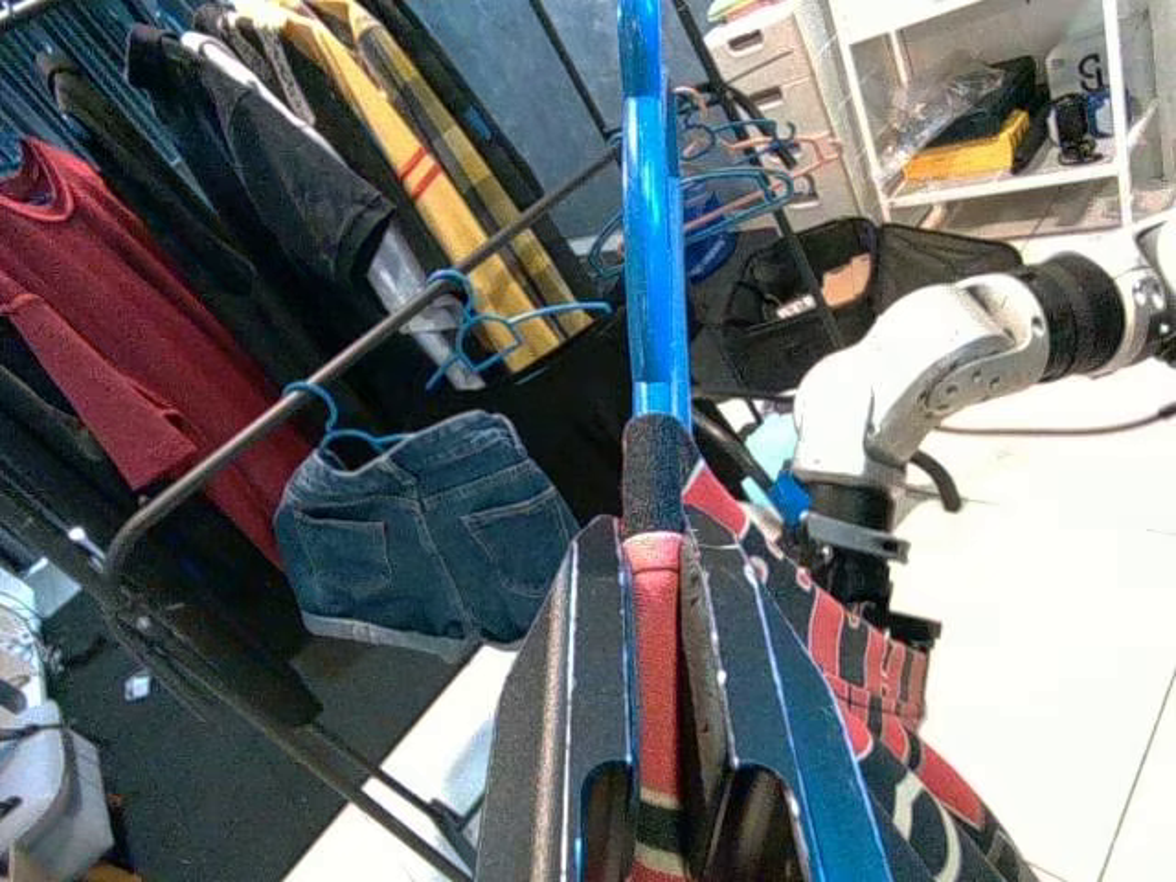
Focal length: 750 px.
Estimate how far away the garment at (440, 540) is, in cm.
88.7
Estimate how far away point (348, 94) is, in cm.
85.1
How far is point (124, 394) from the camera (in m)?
0.797
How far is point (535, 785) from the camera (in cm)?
6.4
